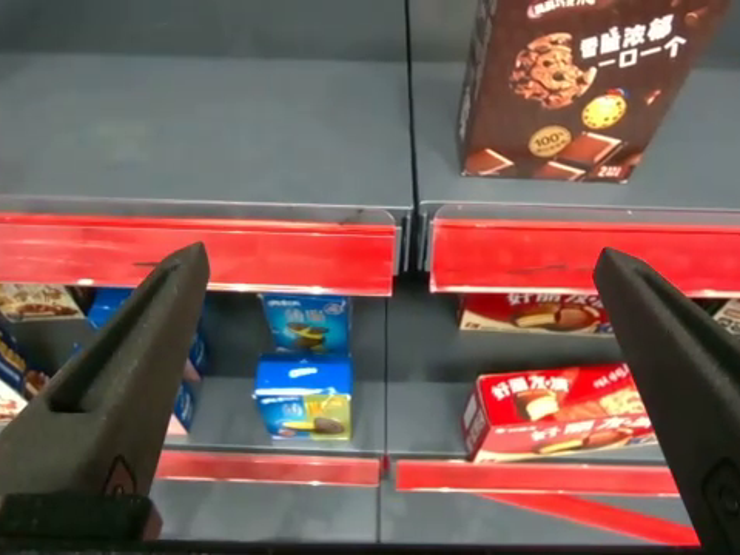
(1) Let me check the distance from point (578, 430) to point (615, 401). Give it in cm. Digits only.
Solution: 5.0
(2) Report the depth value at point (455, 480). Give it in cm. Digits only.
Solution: 61.5
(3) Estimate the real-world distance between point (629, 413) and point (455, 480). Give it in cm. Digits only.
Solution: 21.7
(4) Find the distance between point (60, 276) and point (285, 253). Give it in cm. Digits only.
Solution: 12.9
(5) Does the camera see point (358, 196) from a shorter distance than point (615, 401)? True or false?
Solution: true
